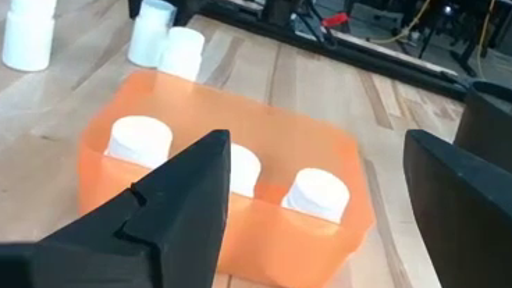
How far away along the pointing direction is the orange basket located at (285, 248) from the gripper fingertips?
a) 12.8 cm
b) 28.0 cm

a) 12.8 cm

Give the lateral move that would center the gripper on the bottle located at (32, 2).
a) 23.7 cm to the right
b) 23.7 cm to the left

b) 23.7 cm to the left

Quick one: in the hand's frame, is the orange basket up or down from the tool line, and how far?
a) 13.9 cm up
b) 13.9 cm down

b) 13.9 cm down

